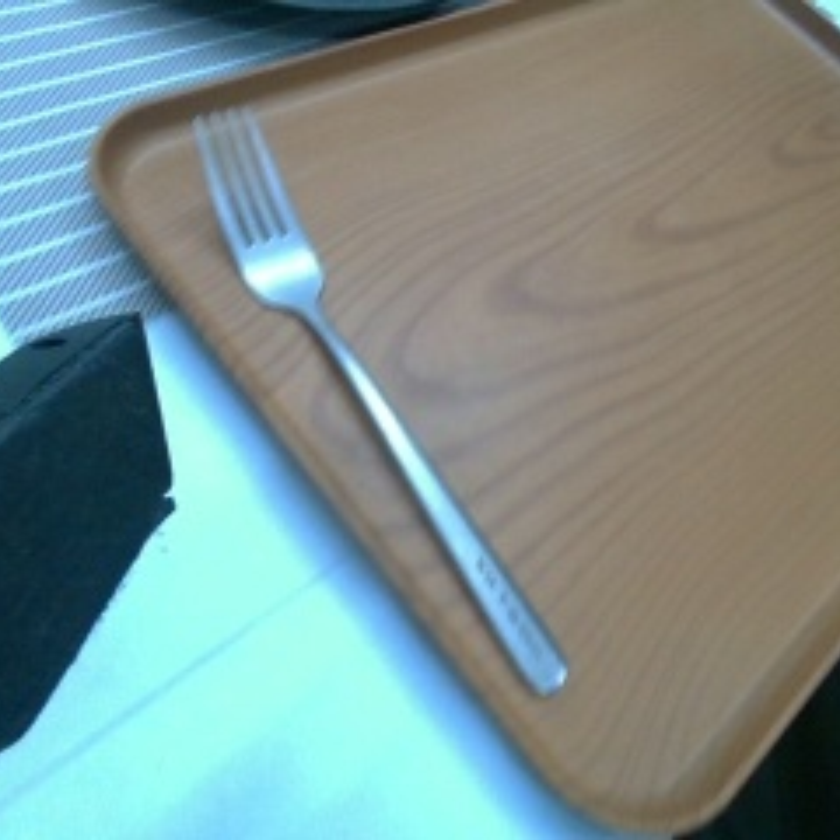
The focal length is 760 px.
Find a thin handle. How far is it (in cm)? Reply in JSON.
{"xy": [526, 642], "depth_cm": 19.9}
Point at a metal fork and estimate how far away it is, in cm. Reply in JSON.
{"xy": [274, 257], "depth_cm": 23.7}
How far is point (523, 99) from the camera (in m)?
0.31
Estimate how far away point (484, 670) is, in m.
0.19
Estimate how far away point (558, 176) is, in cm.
29.5
